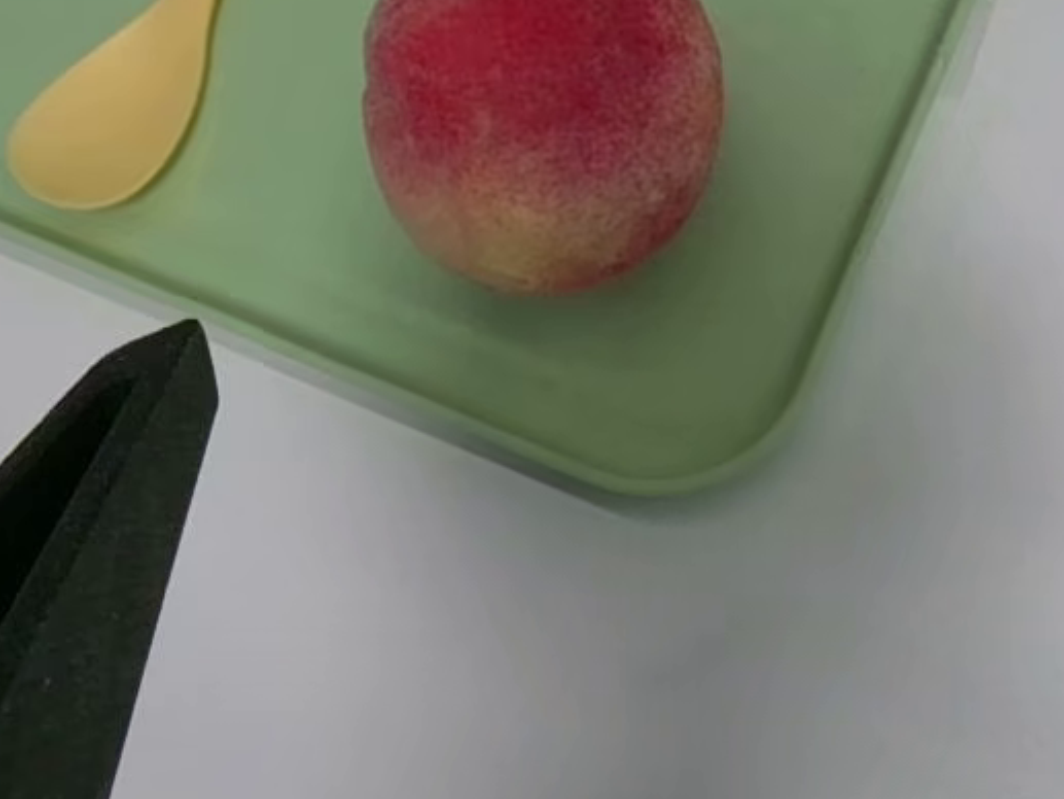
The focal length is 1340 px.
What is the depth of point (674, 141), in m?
0.252
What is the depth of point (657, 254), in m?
0.296
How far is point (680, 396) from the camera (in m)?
0.289
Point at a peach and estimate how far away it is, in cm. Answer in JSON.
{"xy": [542, 54], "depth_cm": 23.5}
